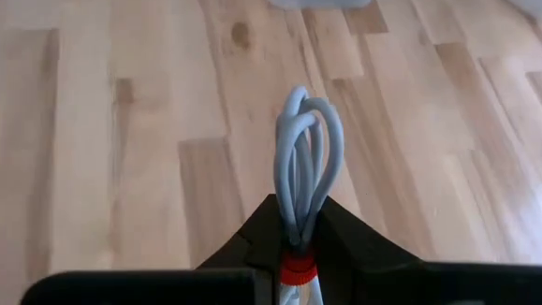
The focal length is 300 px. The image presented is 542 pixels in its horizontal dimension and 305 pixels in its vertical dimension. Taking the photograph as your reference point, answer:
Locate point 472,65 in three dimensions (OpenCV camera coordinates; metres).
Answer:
(0.211, -0.092, 0.318)

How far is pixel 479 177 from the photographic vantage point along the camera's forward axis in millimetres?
269

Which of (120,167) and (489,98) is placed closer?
(120,167)

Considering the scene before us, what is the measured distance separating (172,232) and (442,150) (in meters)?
0.241

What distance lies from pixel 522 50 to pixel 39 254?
491 mm

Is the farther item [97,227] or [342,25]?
[342,25]

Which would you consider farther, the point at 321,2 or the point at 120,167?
the point at 321,2

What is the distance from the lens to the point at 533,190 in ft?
0.888

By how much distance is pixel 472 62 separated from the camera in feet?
1.046

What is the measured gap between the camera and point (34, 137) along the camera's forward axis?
232 mm

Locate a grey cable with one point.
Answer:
[307, 148]

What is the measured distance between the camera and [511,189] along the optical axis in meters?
0.268

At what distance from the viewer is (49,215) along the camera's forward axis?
213mm

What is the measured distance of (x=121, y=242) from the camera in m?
0.212

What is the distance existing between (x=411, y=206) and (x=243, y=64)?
0.193 metres

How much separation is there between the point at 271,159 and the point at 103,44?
0.187 meters

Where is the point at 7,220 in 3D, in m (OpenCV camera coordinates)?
(-0.186, 0.048, 0.208)

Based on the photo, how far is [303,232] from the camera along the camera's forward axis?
3.58 inches
